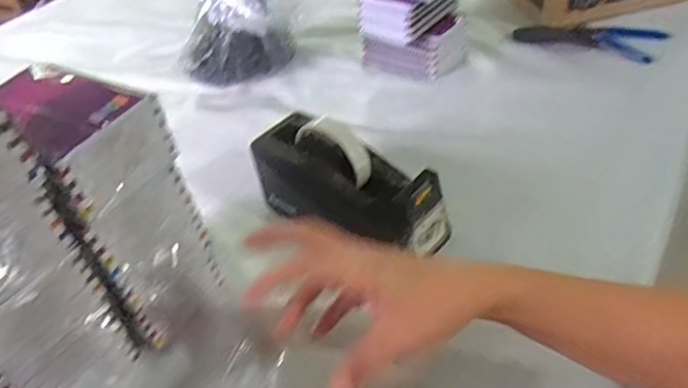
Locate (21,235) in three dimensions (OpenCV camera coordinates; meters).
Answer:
(-0.197, 0.025, 0.342)

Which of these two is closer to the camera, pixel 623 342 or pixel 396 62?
pixel 623 342

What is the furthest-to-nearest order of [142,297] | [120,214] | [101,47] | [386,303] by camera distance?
1. [101,47]
2. [142,297]
3. [120,214]
4. [386,303]

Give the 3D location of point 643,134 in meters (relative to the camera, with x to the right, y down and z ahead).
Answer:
(0.397, -0.079, 0.741)

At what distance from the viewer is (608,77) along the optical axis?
0.76 metres

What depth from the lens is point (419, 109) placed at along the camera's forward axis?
752mm

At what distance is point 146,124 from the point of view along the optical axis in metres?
0.40

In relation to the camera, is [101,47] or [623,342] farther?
[101,47]

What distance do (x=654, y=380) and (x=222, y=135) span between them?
0.58 m

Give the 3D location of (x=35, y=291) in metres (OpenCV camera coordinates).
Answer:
(-0.201, 0.064, 0.365)

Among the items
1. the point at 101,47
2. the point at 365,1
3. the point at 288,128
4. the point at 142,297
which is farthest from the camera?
the point at 101,47

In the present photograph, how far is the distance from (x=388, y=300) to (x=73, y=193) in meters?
0.22

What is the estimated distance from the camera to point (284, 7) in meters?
0.83

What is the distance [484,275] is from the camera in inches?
13.51

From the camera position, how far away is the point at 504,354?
468 mm

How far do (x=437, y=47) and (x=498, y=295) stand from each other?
0.50m

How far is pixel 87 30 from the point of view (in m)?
1.09

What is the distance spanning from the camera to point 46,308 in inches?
14.82

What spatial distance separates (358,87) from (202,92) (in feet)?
0.77

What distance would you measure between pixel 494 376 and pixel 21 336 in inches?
14.01

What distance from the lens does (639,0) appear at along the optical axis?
833 mm

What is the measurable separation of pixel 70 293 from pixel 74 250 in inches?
1.24

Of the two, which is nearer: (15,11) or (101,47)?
(101,47)
